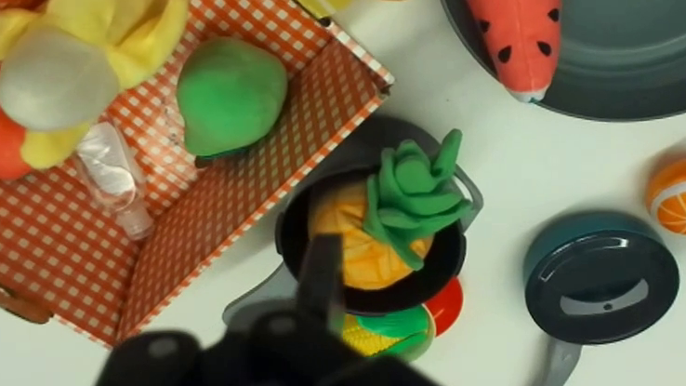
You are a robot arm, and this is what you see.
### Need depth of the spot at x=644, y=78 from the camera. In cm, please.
about 42.4cm

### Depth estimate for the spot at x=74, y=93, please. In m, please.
about 0.346m

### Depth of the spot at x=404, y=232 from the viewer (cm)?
about 39.0cm

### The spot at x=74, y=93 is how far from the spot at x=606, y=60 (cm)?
about 31.4cm

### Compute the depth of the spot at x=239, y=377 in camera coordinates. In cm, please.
about 11.4cm

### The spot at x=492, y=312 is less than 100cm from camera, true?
yes

